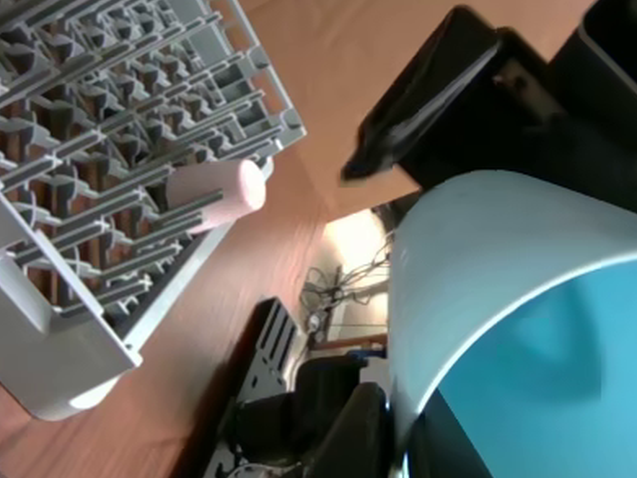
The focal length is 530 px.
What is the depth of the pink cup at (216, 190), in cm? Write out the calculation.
Real size ≈ 6.7 cm
Edge pixels: (210, 162), (223, 224)
Size in the image = √((223 - 210)² + (224 - 162)²) = 63 px
Distance from the camera = focal length · real size / size in the image = 530 · 6.7 / 63 = 56.4 cm
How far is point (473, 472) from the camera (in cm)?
6.2
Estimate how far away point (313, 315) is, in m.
2.805
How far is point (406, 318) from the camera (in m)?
0.097
